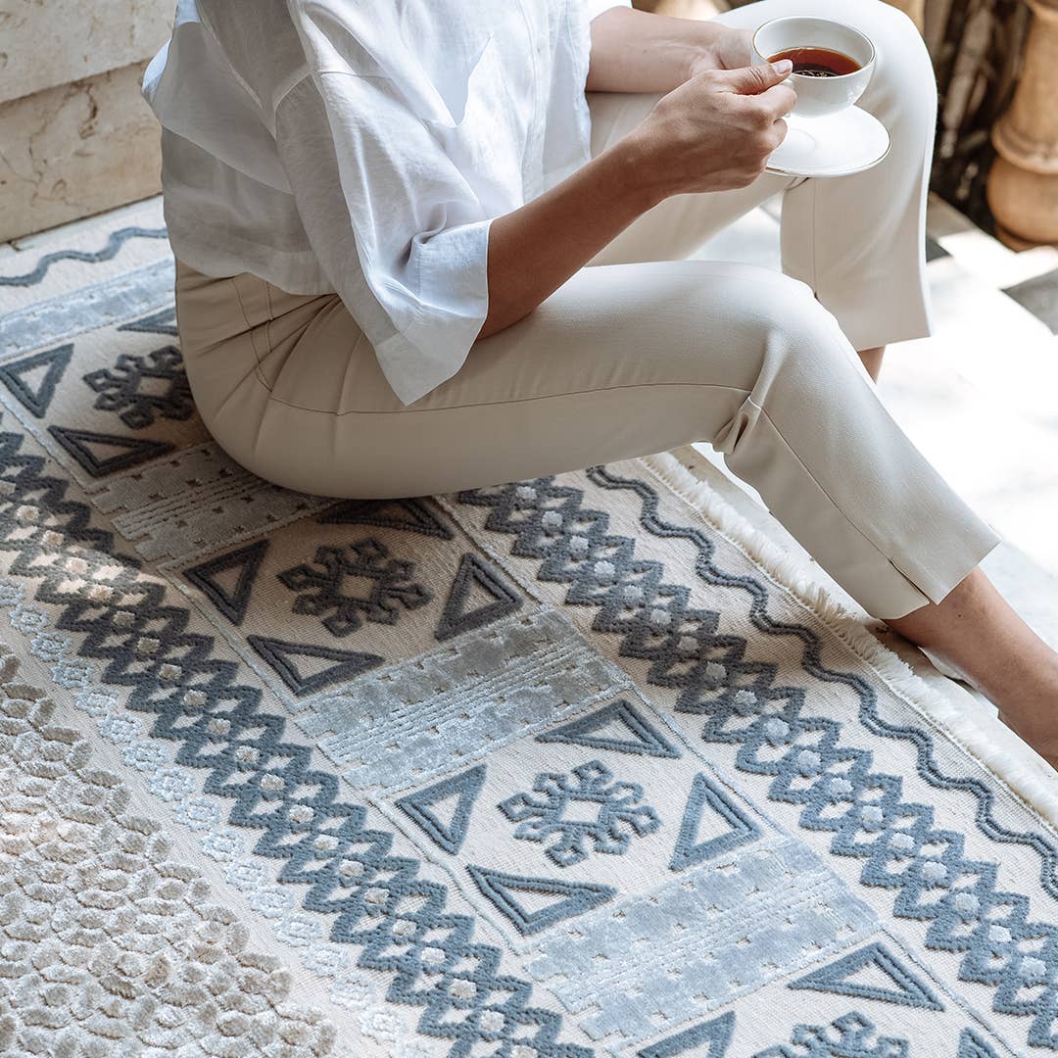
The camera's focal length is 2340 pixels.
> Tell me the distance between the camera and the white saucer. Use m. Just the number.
2.32
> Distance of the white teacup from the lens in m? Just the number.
2.31
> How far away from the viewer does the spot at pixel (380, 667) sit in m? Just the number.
2.44
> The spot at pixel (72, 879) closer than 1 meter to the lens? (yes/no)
no
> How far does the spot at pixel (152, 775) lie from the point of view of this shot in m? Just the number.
2.32
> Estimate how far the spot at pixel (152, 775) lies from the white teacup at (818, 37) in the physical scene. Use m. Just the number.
0.98
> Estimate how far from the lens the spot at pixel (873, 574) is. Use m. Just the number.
2.38
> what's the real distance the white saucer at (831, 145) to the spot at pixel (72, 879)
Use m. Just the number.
1.03
